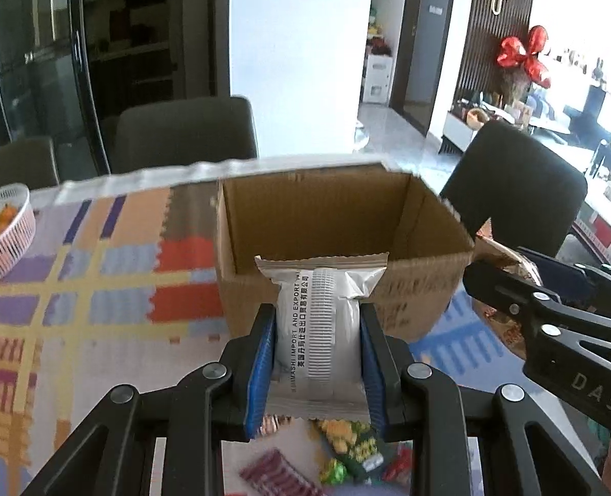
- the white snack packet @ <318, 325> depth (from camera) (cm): 10.0
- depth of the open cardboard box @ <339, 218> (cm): 38.7
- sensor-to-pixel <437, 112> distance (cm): 240.0
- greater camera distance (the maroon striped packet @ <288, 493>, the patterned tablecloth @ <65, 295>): patterned tablecloth
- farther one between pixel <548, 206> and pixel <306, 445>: pixel <548, 206>
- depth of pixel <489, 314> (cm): 13.1
